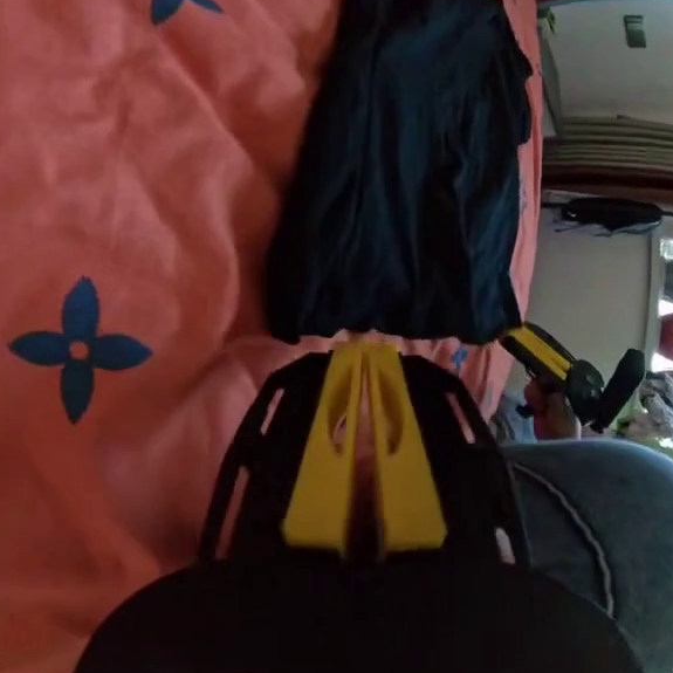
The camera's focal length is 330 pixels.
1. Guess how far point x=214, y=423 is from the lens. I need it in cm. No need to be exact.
roughly 14 cm
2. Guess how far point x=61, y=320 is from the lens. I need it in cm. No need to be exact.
roughly 9 cm
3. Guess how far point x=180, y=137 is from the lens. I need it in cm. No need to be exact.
roughly 11 cm
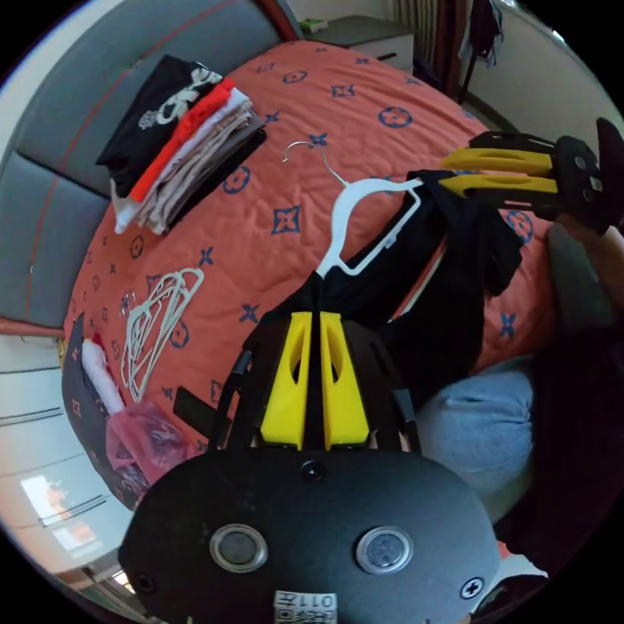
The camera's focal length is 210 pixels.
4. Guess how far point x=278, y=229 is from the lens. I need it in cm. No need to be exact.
roughly 34 cm
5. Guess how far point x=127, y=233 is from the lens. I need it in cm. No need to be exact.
roughly 45 cm
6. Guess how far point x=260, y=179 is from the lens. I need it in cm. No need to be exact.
roughly 35 cm
